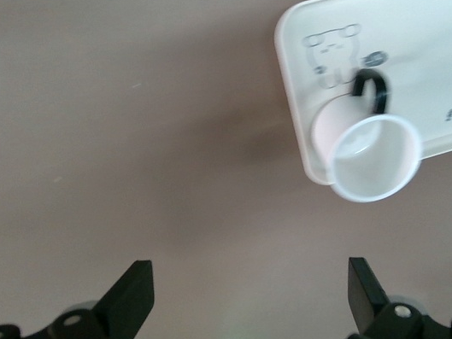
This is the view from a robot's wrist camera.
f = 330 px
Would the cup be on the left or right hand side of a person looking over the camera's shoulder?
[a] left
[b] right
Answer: b
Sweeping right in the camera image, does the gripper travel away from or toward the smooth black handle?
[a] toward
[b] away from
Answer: a
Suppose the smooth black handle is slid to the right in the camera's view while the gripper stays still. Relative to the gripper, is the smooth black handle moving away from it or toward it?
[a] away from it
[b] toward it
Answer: a
